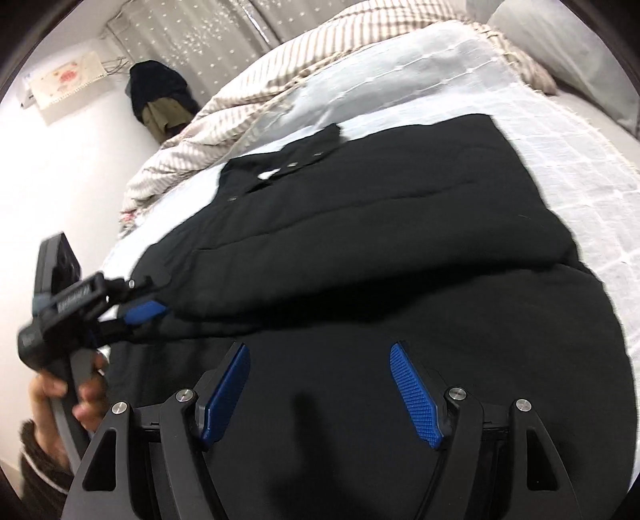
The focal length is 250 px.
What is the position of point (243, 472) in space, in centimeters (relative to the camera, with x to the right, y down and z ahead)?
(-5.2, 12.7, 11.9)

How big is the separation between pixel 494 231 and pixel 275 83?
0.614 meters

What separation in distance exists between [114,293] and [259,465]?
16.9 centimetres

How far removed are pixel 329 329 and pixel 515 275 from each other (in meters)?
0.122

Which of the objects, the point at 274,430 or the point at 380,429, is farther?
the point at 274,430

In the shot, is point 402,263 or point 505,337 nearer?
point 505,337

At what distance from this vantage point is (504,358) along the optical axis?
94mm

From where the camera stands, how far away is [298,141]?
15.45 inches

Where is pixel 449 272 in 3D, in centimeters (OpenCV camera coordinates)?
(7.6, -0.4, 13.4)

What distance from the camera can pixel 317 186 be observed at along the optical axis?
0.241 metres

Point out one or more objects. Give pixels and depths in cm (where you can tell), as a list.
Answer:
- pale quilted bed cover (440, 72)
- striped duvet (240, 120): 53.1 cm

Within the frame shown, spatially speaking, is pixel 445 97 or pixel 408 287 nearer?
pixel 408 287

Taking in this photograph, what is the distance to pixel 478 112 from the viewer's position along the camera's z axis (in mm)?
270

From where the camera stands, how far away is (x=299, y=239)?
0.546 feet

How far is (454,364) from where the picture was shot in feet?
0.364

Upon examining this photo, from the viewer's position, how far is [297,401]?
140 mm

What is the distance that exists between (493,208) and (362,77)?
1.471ft

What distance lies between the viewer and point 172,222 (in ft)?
1.777
